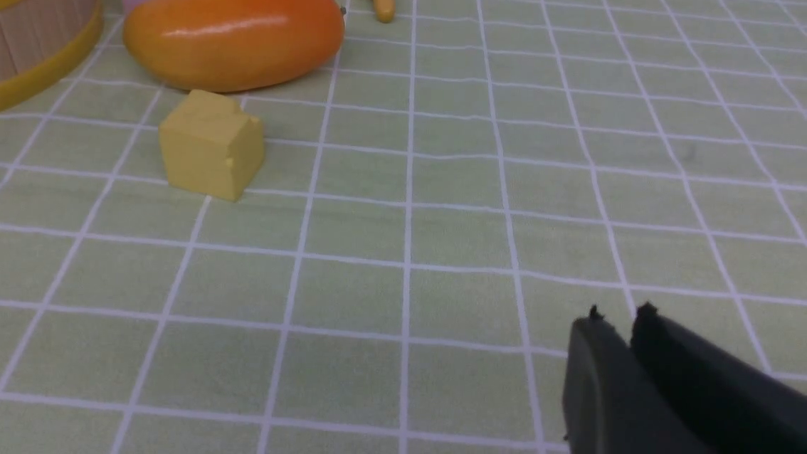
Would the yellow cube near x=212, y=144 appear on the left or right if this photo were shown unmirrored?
left
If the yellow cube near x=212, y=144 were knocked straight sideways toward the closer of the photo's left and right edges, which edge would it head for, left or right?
left
